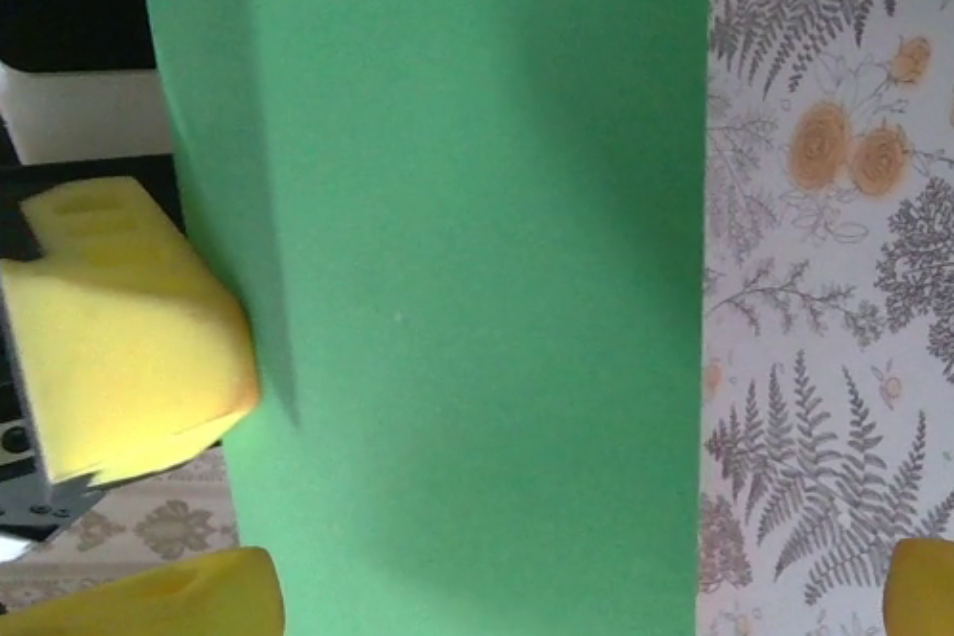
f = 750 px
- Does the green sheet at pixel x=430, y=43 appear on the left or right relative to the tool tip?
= left
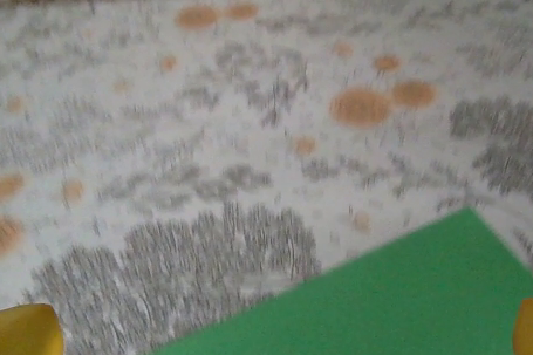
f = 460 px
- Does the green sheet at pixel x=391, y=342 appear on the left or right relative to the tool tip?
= right
